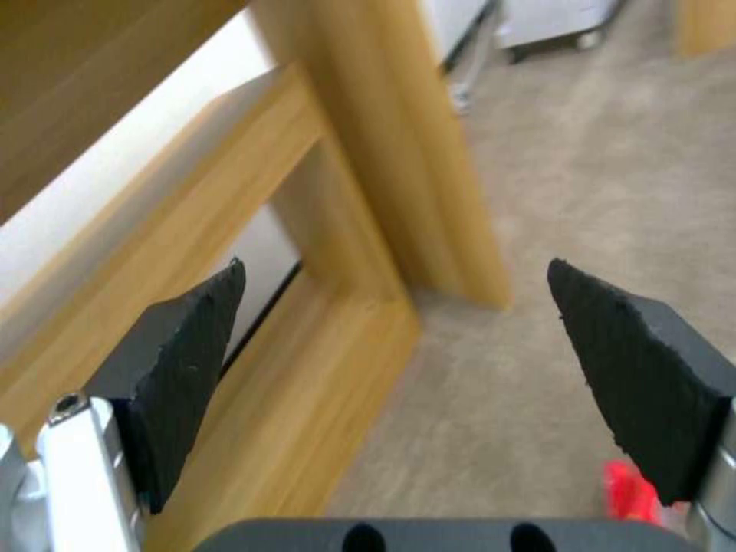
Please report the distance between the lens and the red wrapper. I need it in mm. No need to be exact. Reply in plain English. From the viewpoint of this photo, the red wrapper is 432 millimeters away.
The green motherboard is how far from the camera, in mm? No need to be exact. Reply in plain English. I don't see any green motherboard in this image.
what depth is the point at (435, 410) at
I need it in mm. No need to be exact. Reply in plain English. The photo places the point at (435, 410) at a depth of 679 millimeters.
